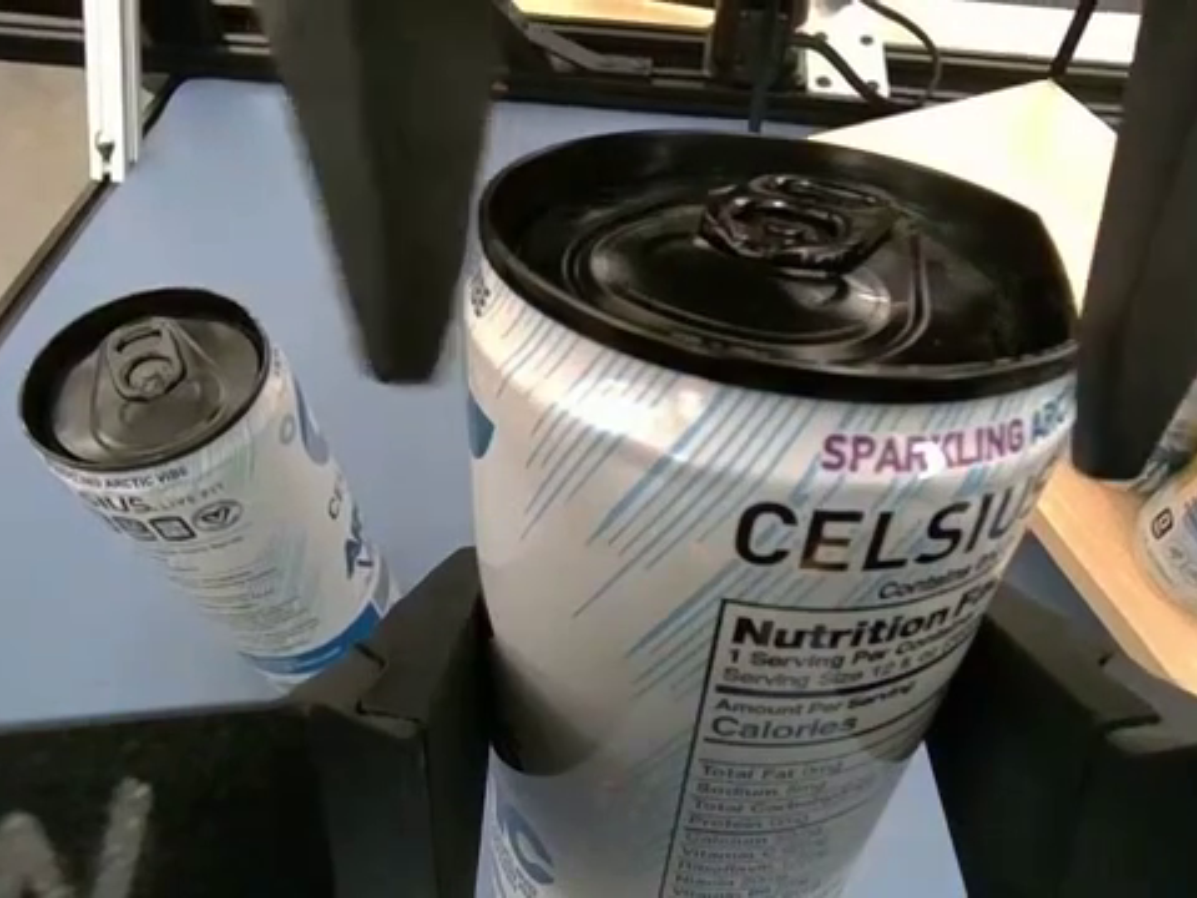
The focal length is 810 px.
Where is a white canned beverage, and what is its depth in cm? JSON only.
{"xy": [779, 502], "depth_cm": 5.8}
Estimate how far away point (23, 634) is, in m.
0.300
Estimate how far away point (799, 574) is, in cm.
6.2
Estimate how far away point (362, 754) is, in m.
0.055
